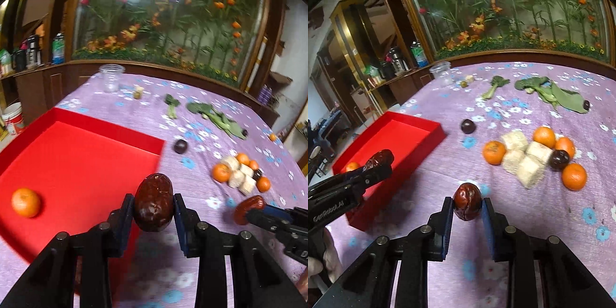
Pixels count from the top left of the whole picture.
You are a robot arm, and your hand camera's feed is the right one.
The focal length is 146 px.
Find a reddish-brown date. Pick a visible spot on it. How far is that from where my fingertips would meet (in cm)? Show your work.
Where the fingertips would meet: at (466, 203), depth ≈ 12.9 cm
Reddish-brown date: at (467, 204), depth ≈ 10.9 cm
Forward = object depth − fingertip depth = 10.9 − 12.9 = -2.0 cm
Right of the fingertips ≈ 0.0 cm
Down from the fingertips ≈ -0.5 cm
Total distance = √(forward² + right² + down²) = √((-2.0)² + 0.0² + (-0.5)²) = 2.1 cm
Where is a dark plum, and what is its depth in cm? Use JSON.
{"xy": [559, 160], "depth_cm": 14.7}
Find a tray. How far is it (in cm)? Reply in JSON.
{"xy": [411, 123], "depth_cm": 32.2}
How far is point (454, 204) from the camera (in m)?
0.115
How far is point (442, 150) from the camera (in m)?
0.253
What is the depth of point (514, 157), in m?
0.168
